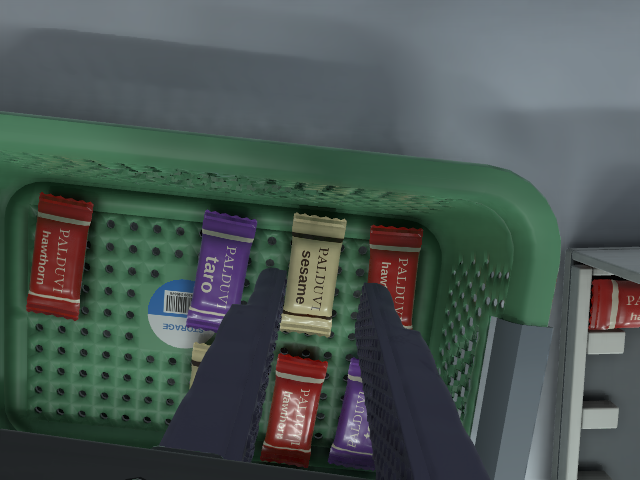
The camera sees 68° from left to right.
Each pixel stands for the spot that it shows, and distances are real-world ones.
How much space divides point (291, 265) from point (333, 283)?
0.079 ft

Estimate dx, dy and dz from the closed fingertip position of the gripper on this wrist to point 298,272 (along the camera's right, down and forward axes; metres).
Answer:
(-0.012, -0.010, 0.041)

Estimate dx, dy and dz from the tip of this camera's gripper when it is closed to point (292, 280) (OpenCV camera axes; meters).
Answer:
(-0.015, -0.006, 0.042)

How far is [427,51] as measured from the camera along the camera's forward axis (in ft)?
0.80

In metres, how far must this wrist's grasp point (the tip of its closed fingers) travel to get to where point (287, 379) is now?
0.07

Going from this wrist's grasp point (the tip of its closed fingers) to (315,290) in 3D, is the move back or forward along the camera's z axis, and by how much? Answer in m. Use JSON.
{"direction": "forward", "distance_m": 0.042}

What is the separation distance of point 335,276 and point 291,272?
0.02 metres

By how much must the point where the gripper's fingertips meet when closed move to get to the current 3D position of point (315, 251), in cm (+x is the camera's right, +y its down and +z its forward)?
(-0.3, -2.1, 3.8)

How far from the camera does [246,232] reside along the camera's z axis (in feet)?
0.82

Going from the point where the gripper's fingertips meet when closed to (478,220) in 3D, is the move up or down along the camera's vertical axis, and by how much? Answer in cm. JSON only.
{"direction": "up", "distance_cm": 3.6}

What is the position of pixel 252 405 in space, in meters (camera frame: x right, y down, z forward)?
(-0.015, 0.037, 0.106)

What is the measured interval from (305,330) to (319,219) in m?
0.06

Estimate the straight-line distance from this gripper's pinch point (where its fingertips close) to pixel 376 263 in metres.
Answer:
0.05

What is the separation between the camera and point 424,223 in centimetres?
25.6

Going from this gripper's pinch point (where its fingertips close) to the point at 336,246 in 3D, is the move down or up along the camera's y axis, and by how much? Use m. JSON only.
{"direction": "up", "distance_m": 0.023}

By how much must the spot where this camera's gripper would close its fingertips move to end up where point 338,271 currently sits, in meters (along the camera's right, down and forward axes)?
(0.010, -0.009, 0.057)

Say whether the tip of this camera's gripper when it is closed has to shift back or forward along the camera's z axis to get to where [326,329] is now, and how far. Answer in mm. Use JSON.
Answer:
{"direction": "forward", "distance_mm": 52}

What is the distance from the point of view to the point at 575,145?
0.832 feet

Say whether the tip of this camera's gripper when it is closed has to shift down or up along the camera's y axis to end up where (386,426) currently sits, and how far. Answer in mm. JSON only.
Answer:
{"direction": "down", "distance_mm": 21}

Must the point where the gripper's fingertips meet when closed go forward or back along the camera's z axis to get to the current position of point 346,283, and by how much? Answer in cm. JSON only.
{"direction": "forward", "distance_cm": 5.4}
